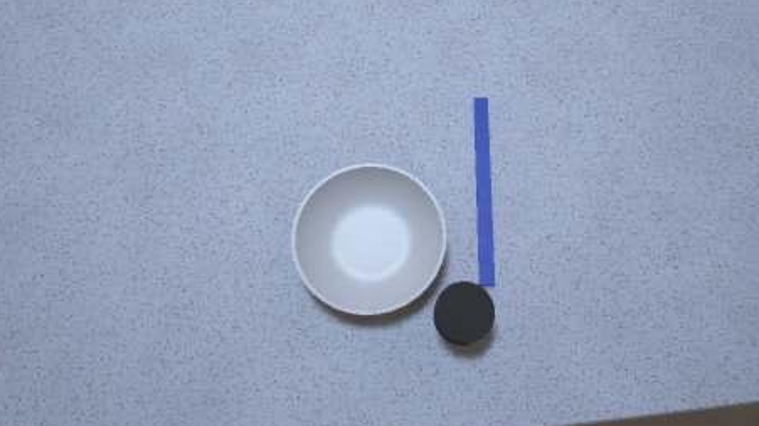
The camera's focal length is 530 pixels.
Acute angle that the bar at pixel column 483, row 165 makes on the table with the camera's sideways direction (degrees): 88
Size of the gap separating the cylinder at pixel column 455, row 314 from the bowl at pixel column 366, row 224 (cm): 1.1
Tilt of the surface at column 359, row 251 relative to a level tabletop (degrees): 0
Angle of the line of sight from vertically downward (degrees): 17
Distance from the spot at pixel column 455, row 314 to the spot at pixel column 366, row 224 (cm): 11.1
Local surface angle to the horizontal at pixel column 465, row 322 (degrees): 0
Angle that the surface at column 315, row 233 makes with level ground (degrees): 37
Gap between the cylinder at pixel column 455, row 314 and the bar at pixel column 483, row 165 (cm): 0.6
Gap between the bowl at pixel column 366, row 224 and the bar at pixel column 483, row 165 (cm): 3.6
